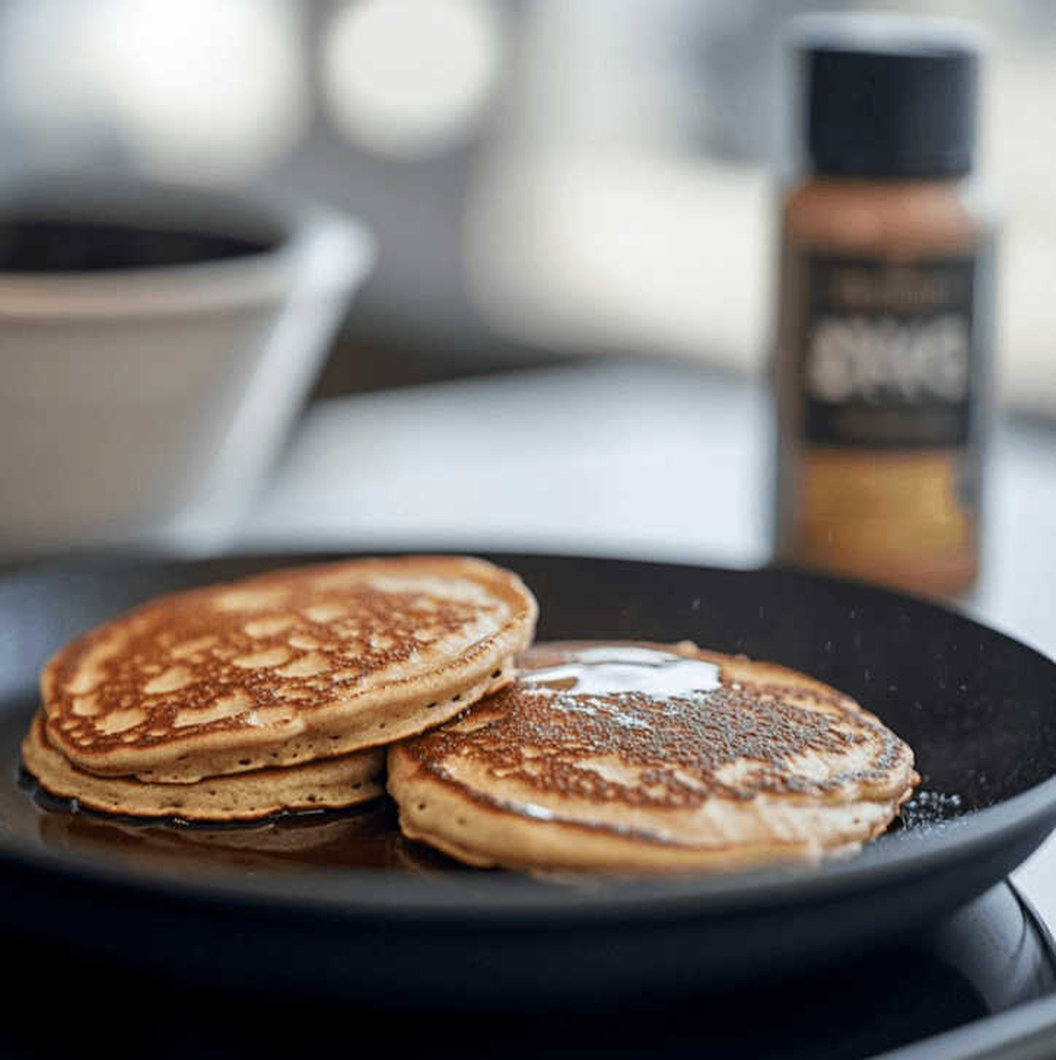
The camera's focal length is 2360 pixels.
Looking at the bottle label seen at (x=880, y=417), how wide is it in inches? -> 1.9
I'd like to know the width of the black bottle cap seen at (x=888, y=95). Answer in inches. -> 1.7
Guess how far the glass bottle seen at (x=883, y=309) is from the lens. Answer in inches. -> 22.3
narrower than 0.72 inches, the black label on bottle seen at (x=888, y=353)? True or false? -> false
